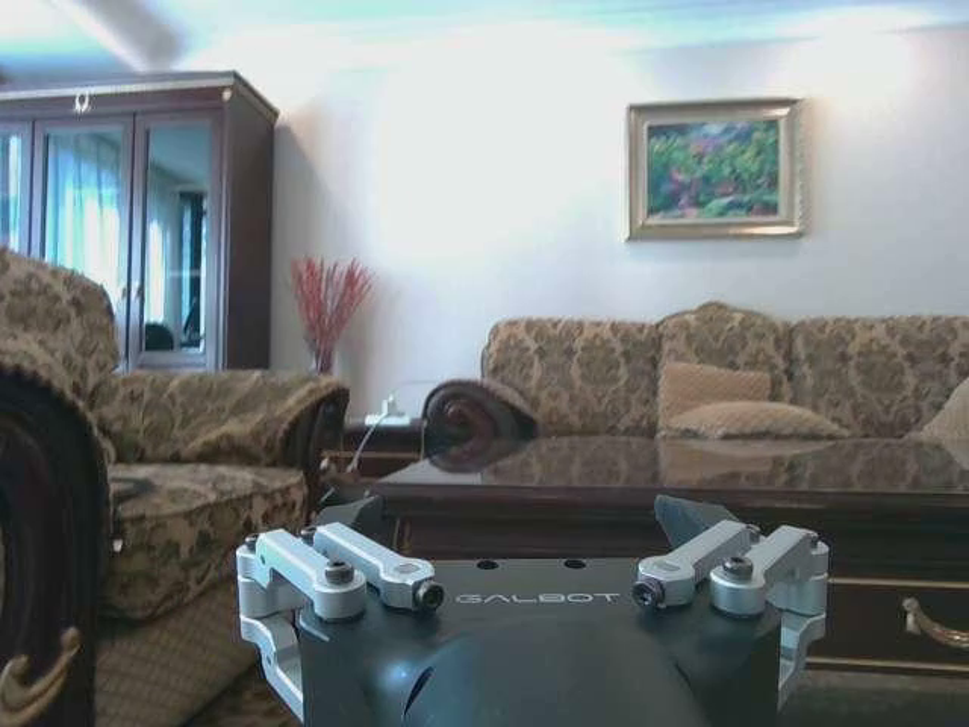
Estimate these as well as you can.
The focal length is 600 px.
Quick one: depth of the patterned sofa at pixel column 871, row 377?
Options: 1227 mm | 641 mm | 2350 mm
2350 mm
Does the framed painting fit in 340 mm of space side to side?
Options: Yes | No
No
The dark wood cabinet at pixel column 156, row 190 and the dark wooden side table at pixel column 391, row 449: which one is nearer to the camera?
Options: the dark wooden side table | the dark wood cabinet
the dark wooden side table
